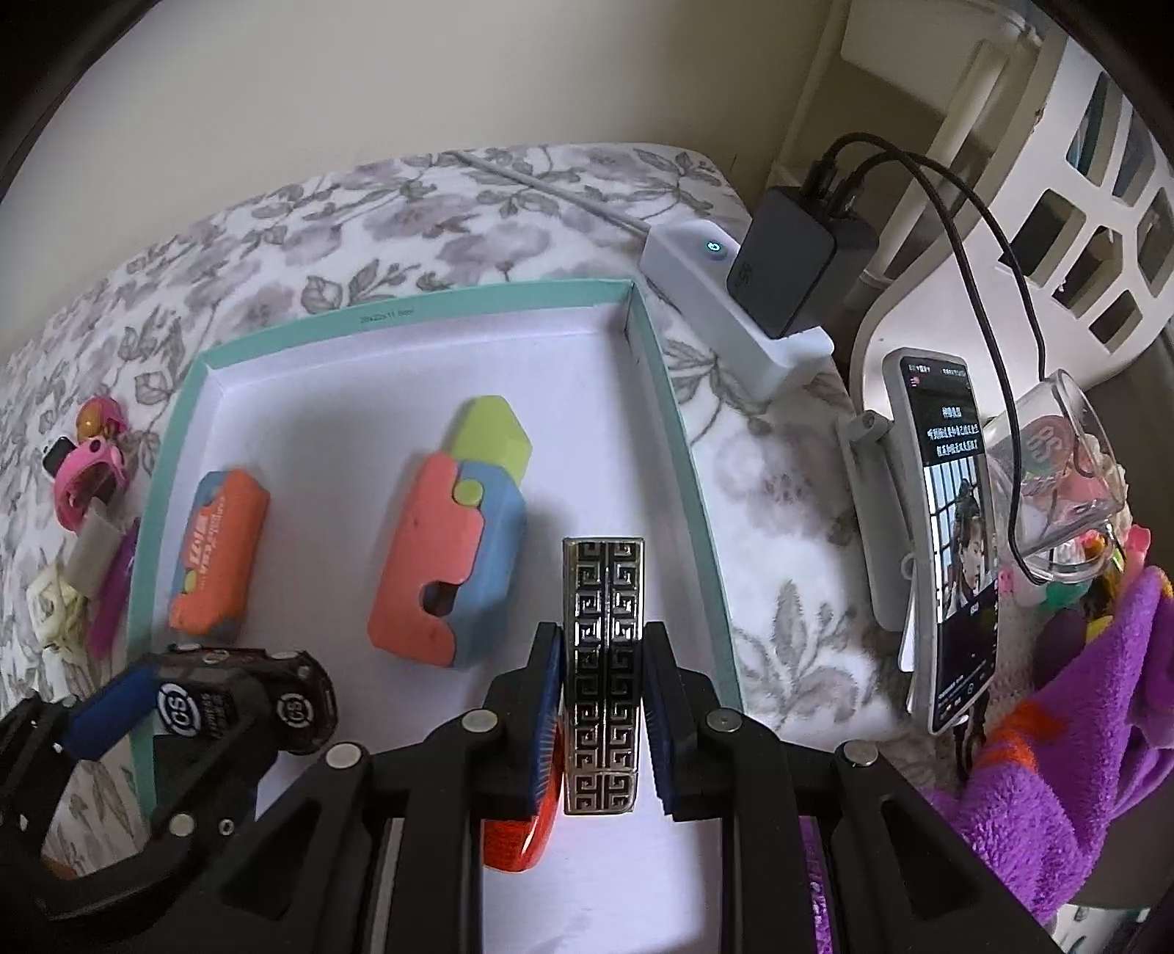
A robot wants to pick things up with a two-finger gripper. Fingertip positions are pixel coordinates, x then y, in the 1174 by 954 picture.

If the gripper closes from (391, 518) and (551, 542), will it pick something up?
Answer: Yes

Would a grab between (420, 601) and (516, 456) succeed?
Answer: No

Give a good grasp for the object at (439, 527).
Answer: [[390, 508], [557, 543]]

